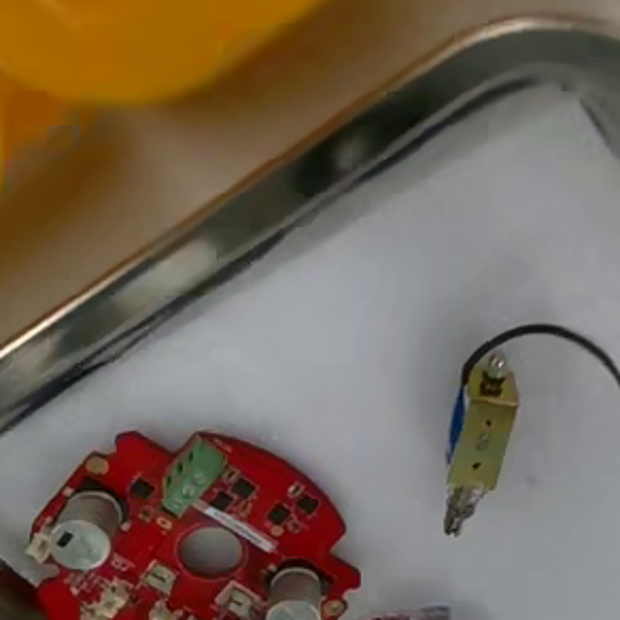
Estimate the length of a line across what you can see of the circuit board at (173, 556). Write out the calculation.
True size ≈ 8.6 cm
Opposite edges: (30, 556), (334, 556)
Size in pixels = 334 - 30 = 304 px
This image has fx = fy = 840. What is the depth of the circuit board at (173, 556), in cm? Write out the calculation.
Depth = focal length × true size / size in pixels = 840 × 8.6 / 304 = 23.8 cm
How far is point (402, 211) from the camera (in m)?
0.209
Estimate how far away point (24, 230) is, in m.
0.213
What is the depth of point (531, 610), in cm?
27.0
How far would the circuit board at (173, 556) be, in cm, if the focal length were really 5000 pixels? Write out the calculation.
Depth = focal length × true size / size in pixels = 5000 × 8.6 / 304 = 141.4 cm
